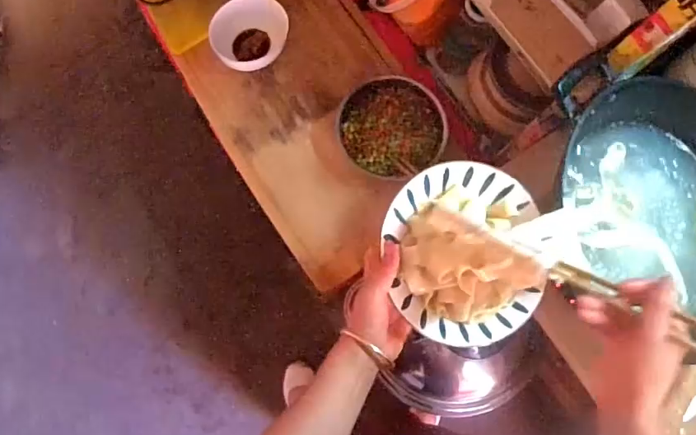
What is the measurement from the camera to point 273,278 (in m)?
1.453

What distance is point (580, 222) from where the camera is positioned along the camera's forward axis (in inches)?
23.11

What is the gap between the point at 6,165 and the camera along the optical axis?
1460 millimetres

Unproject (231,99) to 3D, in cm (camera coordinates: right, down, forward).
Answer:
(-23.4, -22.6, 95.6)

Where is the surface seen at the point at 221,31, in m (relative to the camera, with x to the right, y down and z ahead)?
(-0.260, -0.353, 0.923)

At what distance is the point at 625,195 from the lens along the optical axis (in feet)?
2.004

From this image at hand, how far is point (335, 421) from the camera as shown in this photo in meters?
0.423

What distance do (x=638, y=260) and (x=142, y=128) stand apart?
4.652ft

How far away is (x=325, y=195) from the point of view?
0.940 metres

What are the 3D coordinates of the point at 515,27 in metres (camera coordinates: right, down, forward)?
(0.235, -0.285, 0.685)

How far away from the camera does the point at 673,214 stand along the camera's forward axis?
61.0 centimetres

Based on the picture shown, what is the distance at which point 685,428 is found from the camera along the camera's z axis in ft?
2.162

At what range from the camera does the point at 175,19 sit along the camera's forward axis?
98.7 cm
